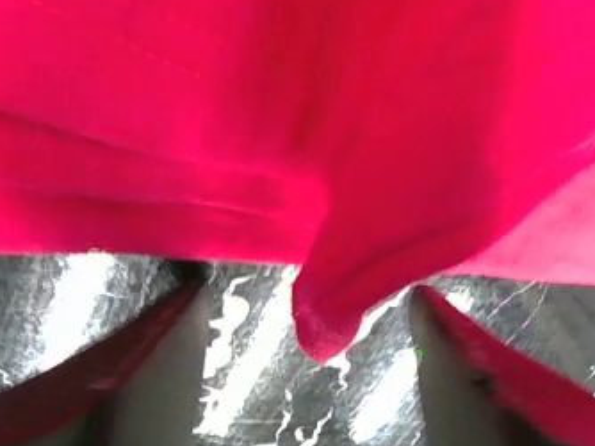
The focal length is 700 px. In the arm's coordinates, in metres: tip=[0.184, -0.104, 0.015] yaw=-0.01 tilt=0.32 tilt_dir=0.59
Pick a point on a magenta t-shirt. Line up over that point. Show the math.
Magenta t-shirt: at (278, 11)
Where the gripper would land: (297, 276)
Error right in the picture ~ -0.007 m
Error up in the picture ~ 0.068 m
Picture right, in the arm's axes = (cos(yaw), sin(yaw)) = (cos(-0.01), sin(-0.01)) = (1.000, -0.010)
Picture up, in the arm's axes = (-sin(yaw), cos(yaw)) = (0.010, 1.000)
Move = error right * picture right + error up * picture up = -0.007 * (1.000, -0.010) + 0.068 * (0.010, 1.000) = (-0.006, 0.068) m
New position = tip + move = (0.184, -0.104) + (-0.006, 0.068) = (0.178, -0.036) m
Length of the move = sqrt((-0.006)**2 + 0.068**2) = 0.068 m
Already lined up (within 0.02 m)? 0.068 >= 0.02, so no
